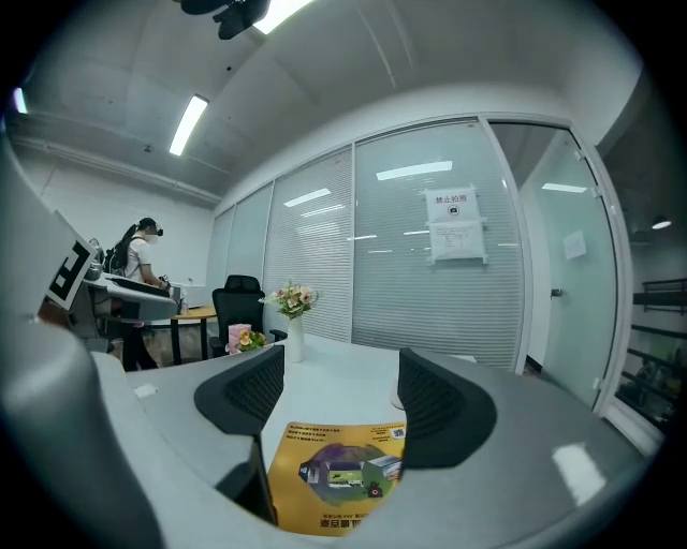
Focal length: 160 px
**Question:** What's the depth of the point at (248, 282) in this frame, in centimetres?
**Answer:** 140.4 cm

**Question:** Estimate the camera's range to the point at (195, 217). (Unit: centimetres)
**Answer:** 249.9 cm

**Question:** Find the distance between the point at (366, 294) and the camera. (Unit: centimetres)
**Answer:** 106.7 cm

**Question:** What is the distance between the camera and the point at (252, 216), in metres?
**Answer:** 1.899 m

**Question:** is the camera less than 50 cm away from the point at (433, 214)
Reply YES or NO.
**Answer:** NO

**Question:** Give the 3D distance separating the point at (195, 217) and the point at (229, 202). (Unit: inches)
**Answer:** 37.8 in

